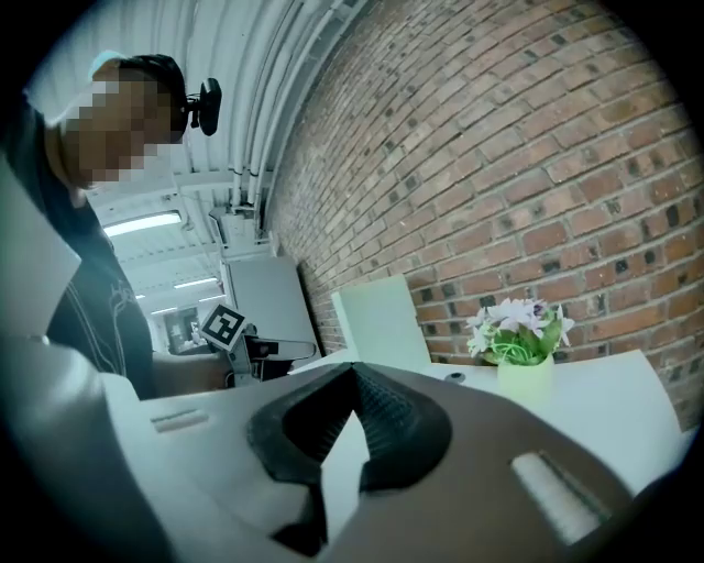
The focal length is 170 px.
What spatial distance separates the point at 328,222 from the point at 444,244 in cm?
66.0

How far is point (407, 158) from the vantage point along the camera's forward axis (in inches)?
18.05

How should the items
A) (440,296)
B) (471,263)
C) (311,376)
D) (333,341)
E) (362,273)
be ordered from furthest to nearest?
(333,341), (362,273), (440,296), (471,263), (311,376)

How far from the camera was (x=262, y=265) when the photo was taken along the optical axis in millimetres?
1165

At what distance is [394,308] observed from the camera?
1.614ft

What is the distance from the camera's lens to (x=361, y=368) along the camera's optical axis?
10.2 cm

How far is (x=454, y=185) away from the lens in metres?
0.374

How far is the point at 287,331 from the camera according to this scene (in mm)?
1150

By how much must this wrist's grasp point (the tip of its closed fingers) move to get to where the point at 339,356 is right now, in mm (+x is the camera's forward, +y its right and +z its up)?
(778, -57, -375)

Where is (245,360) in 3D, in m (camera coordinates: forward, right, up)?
(0.209, -0.155, -0.118)

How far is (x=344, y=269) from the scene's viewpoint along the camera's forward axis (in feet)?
2.871

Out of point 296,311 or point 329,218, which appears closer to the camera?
point 329,218

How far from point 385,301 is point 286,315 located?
0.924 meters

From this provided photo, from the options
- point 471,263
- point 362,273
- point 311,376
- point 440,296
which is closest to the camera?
point 311,376

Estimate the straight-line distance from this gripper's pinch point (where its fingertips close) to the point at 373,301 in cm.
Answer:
36.6

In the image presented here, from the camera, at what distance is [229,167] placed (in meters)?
1.542

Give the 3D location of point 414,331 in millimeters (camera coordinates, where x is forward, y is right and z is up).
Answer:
(508, 205, -165)

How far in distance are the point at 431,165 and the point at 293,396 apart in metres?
0.584

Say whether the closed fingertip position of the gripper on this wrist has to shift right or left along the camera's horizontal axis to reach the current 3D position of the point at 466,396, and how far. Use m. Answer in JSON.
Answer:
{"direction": "right", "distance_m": 0.058}

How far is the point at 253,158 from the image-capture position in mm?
1229

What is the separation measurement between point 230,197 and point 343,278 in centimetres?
240.9

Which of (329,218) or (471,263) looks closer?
(471,263)

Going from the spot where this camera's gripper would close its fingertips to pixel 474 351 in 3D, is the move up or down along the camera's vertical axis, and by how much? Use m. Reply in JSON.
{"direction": "down", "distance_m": 0.093}

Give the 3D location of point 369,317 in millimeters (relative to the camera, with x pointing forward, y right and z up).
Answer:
(450, 50, -101)

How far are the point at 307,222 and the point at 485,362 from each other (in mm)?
1225

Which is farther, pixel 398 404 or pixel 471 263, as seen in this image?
pixel 471 263

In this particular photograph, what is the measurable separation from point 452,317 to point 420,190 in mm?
402
